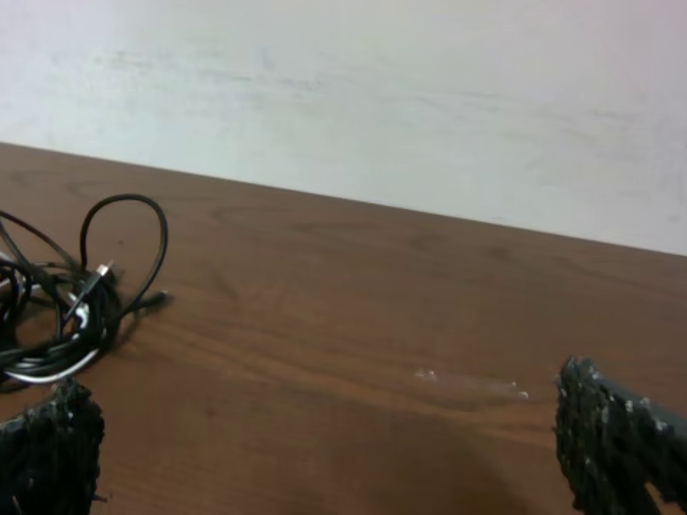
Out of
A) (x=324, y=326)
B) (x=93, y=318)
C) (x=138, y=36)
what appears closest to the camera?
(x=93, y=318)

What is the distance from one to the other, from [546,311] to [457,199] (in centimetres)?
20.9

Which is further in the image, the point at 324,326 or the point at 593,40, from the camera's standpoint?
the point at 593,40

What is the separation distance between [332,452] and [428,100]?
0.419 metres

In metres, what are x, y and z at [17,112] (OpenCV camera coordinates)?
(-0.486, -0.217, 0.658)

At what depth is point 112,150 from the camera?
66.0 cm

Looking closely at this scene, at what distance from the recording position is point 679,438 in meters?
0.066

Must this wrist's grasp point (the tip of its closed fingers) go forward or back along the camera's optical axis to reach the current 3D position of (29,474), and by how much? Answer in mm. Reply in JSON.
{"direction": "back", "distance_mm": 23}

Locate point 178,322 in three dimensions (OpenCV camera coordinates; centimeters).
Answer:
(-13.6, 5.3, 37.4)

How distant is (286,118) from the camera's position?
59.2 centimetres

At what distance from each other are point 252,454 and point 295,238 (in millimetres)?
278

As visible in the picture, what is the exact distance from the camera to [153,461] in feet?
0.875

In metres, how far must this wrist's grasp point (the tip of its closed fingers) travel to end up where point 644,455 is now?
0.056

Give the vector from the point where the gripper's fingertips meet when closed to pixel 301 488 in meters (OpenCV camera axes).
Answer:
(-0.018, 0.097, 0.169)

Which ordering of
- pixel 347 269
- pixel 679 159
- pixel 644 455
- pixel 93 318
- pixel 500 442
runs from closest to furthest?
pixel 644 455 < pixel 500 442 < pixel 93 318 < pixel 347 269 < pixel 679 159

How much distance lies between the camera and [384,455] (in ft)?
0.950

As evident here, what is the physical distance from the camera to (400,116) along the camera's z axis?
0.567 metres

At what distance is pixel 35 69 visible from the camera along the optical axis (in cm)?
61.9

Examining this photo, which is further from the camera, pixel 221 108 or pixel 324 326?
pixel 221 108

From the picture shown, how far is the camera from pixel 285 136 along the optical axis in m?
0.604

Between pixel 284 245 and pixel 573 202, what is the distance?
1.170 feet

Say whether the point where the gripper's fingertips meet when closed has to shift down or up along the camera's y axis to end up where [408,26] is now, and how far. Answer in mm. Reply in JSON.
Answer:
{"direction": "up", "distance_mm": 291}

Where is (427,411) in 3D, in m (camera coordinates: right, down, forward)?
(0.057, 0.106, 0.323)

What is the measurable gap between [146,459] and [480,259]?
382mm

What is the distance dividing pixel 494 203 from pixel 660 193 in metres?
0.182

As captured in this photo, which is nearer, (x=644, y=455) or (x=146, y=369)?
(x=644, y=455)

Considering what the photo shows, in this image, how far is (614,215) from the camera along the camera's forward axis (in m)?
0.579
